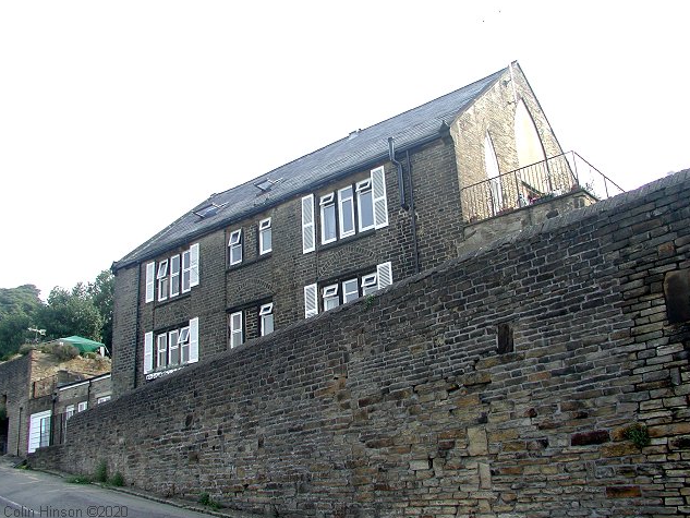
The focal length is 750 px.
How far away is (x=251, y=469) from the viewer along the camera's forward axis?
15014 mm

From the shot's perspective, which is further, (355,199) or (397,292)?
(355,199)

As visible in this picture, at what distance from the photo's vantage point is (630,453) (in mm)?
9207

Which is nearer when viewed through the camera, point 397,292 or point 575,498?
point 575,498

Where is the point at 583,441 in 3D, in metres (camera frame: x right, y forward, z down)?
(3.11, 9.72, 2.37)

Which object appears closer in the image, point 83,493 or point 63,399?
point 83,493

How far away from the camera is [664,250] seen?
9411 mm

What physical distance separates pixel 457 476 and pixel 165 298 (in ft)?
55.0

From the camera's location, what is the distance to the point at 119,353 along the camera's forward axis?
88.0 feet

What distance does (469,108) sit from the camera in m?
20.5

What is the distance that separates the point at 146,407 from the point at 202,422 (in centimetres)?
268

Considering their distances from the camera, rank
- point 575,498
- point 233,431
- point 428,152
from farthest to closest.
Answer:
point 428,152
point 233,431
point 575,498

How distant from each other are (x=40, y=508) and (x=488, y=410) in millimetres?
10217

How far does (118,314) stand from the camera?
2752 cm

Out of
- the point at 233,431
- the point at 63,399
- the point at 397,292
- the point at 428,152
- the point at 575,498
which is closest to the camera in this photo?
the point at 575,498

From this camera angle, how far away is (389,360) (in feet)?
41.4

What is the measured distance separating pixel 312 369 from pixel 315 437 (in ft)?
4.15

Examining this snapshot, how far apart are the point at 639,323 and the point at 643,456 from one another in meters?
1.63

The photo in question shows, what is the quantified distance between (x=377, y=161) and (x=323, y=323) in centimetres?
738

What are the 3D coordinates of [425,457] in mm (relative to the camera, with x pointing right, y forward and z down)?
(1258, 11661, 3094)

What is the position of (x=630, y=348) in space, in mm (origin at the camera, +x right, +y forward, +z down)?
(3622, 9481, 1134)

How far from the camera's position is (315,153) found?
27582mm

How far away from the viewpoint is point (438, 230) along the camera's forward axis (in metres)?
18.5
